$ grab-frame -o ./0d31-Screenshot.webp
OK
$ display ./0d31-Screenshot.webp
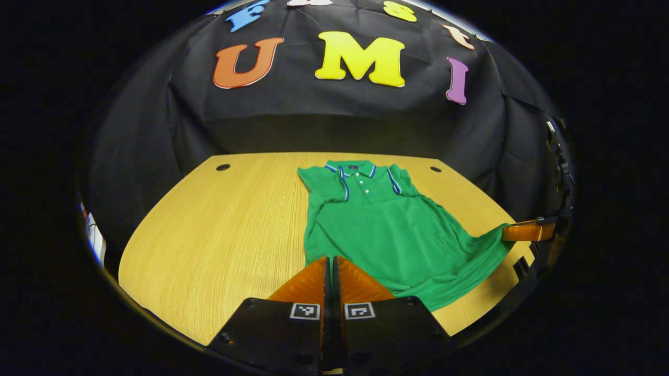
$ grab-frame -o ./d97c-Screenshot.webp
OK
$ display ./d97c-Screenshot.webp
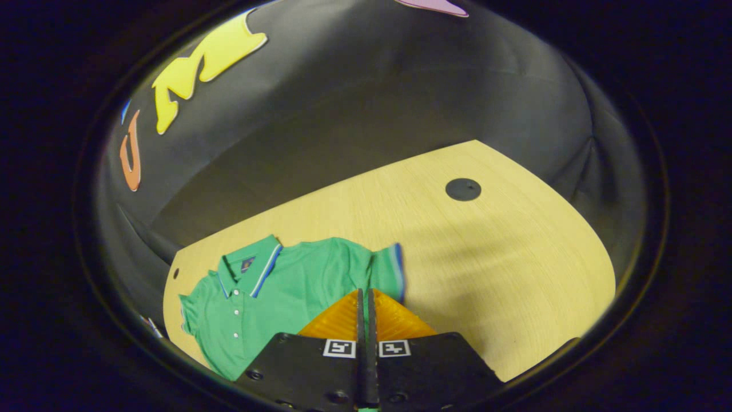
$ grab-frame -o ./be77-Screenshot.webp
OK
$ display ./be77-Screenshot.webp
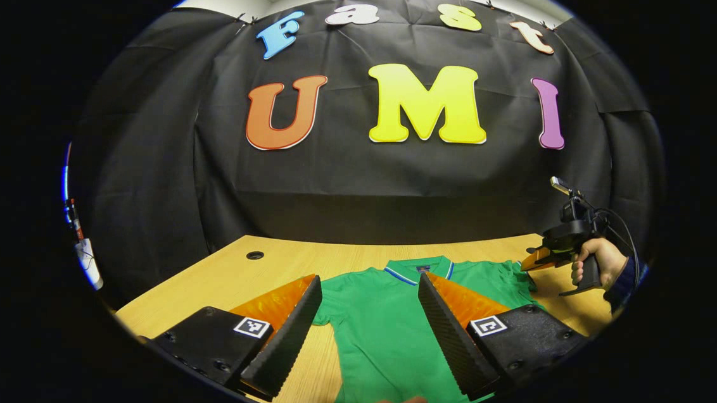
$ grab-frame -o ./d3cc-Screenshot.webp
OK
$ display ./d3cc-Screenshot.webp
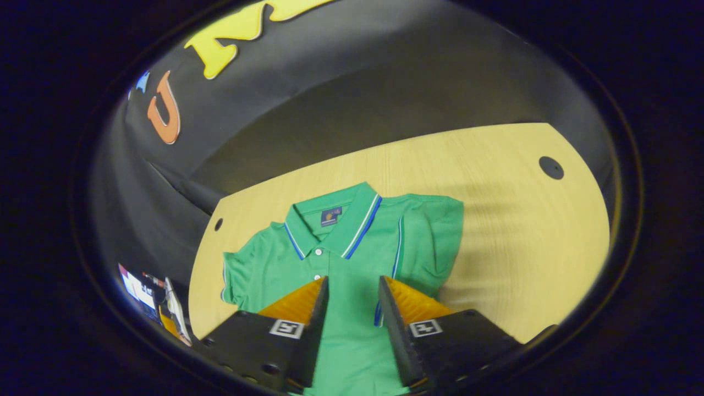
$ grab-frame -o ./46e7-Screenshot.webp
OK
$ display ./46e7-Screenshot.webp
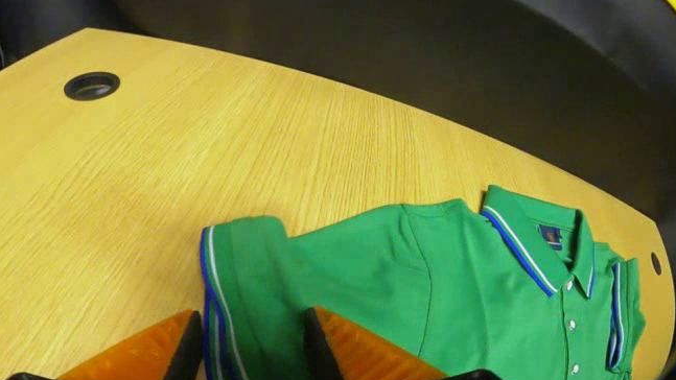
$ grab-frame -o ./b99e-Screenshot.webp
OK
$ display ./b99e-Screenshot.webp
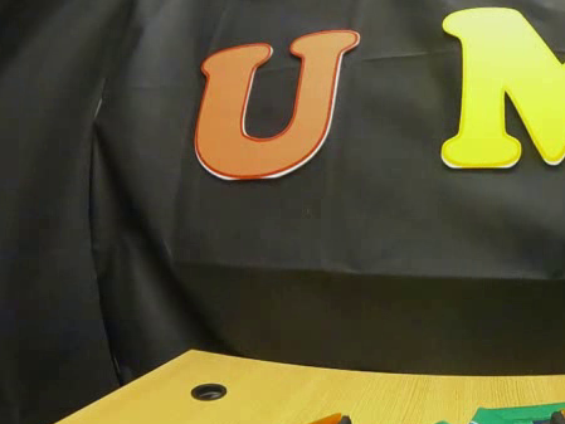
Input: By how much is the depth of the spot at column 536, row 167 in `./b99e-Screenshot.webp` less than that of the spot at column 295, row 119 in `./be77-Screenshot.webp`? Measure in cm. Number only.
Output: 11.9
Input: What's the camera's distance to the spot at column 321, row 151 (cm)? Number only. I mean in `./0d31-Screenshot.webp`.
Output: 63.1
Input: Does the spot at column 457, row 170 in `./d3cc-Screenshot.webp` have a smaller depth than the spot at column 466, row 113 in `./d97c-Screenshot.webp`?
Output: yes
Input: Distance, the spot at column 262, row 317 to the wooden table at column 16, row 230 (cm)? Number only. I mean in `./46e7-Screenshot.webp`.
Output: 14.1
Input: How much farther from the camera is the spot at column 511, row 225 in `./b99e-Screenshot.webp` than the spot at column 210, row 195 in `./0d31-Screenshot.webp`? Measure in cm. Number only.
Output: 10.3
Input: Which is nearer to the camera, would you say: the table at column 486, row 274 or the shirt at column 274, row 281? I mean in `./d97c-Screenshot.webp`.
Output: table
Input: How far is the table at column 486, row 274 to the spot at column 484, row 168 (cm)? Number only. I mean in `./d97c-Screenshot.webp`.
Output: 20.0
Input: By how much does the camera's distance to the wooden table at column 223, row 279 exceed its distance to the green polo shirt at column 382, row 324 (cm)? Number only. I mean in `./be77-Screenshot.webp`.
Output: 9.7
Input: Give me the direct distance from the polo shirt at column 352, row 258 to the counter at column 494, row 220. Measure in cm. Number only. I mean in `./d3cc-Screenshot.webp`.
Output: 18.2
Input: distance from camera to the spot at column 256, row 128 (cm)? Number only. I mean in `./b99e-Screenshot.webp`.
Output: 65.2
